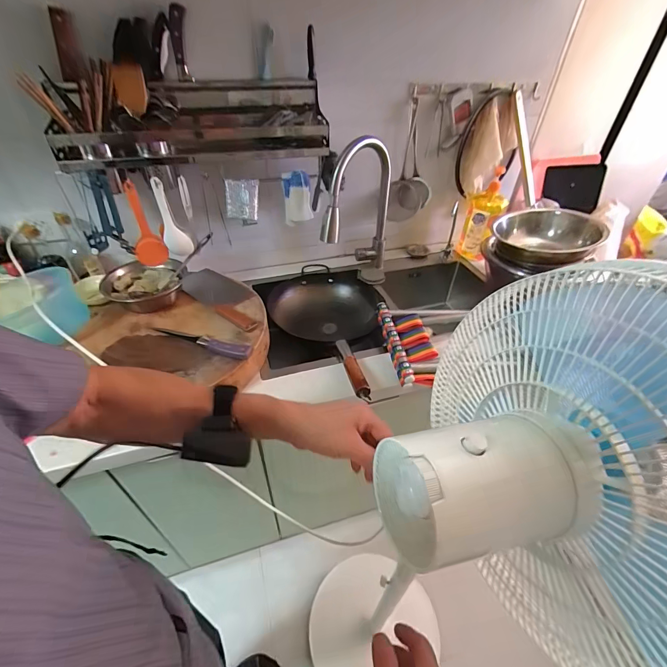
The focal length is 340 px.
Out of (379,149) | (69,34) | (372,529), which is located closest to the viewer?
(69,34)

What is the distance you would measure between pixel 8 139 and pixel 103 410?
79.7 centimetres

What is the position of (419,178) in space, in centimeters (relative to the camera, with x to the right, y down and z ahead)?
(28.6, -51.3, 113.4)

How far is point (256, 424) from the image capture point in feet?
1.27

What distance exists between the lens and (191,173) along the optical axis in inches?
31.99

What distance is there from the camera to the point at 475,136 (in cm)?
105.6

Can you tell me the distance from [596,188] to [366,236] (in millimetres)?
933

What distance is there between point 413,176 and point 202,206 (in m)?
0.68

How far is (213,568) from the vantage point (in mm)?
1163

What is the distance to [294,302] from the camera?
110.5 centimetres

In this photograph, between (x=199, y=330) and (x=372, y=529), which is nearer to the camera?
(x=199, y=330)

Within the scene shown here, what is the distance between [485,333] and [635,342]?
0.15 m

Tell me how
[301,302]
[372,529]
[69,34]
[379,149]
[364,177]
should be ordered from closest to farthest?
[69,34], [379,149], [364,177], [301,302], [372,529]

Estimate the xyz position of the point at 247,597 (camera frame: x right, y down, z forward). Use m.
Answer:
(-0.281, 0.865, 1.120)

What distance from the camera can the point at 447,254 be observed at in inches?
48.30

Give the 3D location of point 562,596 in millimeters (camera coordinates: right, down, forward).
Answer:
(236, 271, 352)

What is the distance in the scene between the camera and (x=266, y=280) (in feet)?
3.70

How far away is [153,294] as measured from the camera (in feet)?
2.79

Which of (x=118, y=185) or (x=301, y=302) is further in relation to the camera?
(x=301, y=302)

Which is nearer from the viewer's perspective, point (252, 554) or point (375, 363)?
point (375, 363)

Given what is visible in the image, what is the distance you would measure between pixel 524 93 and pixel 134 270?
51.03 inches

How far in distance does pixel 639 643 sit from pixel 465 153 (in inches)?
45.73

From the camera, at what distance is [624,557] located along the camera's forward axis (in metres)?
0.28
